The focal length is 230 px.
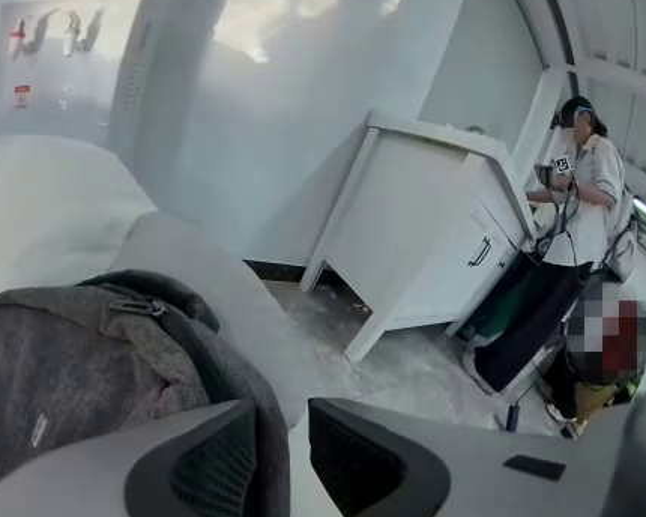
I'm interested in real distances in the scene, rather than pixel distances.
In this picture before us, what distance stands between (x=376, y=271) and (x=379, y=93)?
66.3 centimetres

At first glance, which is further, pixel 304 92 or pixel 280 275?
pixel 280 275

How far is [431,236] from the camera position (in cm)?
63.3

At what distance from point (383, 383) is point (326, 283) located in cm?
55.1

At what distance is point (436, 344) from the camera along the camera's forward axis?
115.6 centimetres

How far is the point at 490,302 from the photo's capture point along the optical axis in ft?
4.37

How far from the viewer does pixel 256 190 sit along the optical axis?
76.0 centimetres

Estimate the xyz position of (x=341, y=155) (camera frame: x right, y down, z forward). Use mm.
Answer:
(78, -390, 851)

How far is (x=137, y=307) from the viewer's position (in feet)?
0.33

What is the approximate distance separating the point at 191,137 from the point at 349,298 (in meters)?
0.96

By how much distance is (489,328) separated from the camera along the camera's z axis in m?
1.39

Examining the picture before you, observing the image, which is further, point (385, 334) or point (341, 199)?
point (385, 334)

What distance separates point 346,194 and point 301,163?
211 mm

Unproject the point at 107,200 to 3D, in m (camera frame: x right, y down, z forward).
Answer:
(-0.218, -0.069, 0.172)

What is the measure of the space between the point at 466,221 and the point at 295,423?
0.67 metres

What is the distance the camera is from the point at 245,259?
2.886 ft

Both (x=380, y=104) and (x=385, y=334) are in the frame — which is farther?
(x=385, y=334)

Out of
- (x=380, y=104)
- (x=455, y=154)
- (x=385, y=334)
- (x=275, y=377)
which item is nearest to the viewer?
(x=275, y=377)

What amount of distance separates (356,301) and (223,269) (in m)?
1.01

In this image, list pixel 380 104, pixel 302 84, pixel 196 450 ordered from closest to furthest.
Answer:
1. pixel 196 450
2. pixel 302 84
3. pixel 380 104

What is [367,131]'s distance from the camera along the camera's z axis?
841mm

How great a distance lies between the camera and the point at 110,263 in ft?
0.55

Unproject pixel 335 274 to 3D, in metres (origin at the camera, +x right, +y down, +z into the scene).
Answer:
(0.064, 0.077, 1.127)
